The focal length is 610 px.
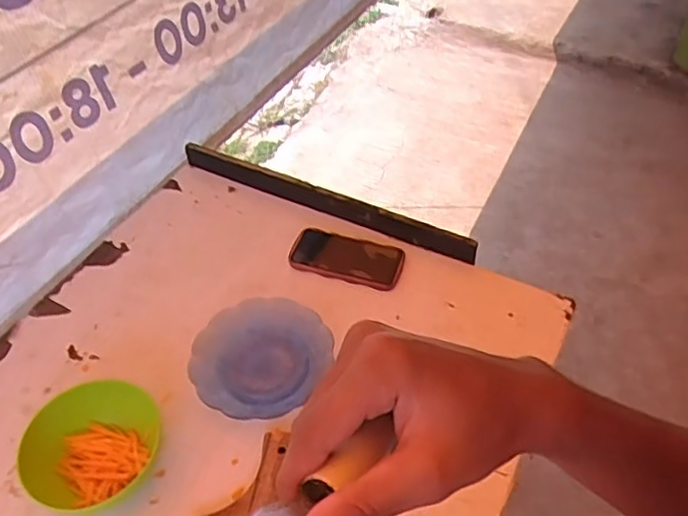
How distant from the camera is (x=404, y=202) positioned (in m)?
2.052

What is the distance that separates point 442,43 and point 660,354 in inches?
65.12

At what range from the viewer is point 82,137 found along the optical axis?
94.0 centimetres

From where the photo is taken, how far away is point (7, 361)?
0.830 meters

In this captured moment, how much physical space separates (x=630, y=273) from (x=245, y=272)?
132.6 centimetres

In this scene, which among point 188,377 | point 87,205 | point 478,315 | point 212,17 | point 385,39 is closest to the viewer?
point 188,377

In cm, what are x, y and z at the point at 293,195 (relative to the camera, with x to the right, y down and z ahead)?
(-8.3, -10.3, 100.4)

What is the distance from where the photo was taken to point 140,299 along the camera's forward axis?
0.907m

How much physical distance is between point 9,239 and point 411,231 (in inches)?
23.14

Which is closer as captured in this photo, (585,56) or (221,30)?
(221,30)

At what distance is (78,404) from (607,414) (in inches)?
24.70

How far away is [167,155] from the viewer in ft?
3.598

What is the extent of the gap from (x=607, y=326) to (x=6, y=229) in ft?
4.931

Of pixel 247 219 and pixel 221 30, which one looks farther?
pixel 221 30

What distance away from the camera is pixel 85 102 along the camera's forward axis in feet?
3.057

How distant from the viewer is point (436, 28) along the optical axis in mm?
2756

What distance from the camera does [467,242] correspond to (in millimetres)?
910

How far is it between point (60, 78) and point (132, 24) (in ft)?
0.501

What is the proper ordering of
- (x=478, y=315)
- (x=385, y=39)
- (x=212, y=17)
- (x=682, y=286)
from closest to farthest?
(x=478, y=315)
(x=212, y=17)
(x=682, y=286)
(x=385, y=39)

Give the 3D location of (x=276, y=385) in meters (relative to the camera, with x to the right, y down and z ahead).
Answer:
(-0.087, 0.165, 0.791)

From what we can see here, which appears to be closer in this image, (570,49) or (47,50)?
(47,50)

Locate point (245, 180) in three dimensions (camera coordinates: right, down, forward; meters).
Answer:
(-0.171, -0.134, 1.058)

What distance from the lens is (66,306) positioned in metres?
0.893
